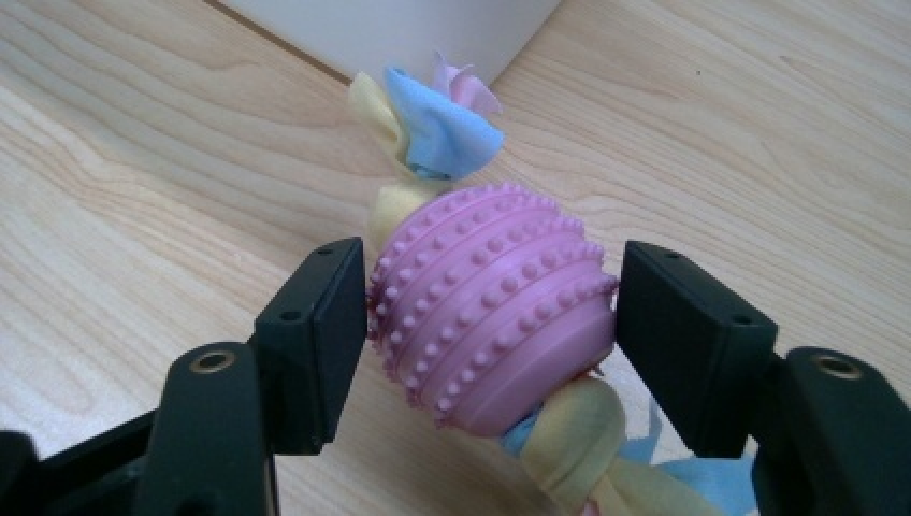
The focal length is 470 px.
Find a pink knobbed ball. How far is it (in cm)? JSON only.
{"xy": [490, 289], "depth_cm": 8.8}
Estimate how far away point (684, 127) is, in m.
0.210
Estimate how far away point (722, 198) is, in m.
0.197
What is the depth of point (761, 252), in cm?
18.8
